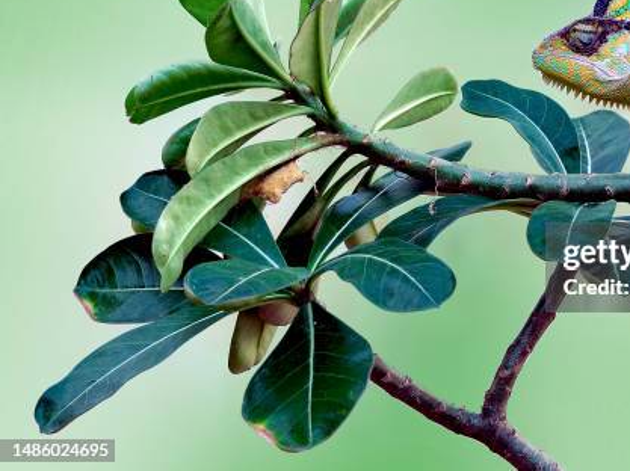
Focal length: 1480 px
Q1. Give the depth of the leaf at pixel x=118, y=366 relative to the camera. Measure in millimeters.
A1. Approximately 626 mm.

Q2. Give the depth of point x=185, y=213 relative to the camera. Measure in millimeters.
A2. Approximately 629 mm.

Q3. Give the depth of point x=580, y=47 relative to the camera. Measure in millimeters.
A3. Approximately 696 mm.

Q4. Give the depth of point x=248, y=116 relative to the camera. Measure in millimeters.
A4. Approximately 653 mm.

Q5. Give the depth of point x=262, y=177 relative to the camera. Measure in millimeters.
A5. Approximately 667 mm.

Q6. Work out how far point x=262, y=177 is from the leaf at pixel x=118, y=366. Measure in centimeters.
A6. Approximately 10.5 cm.

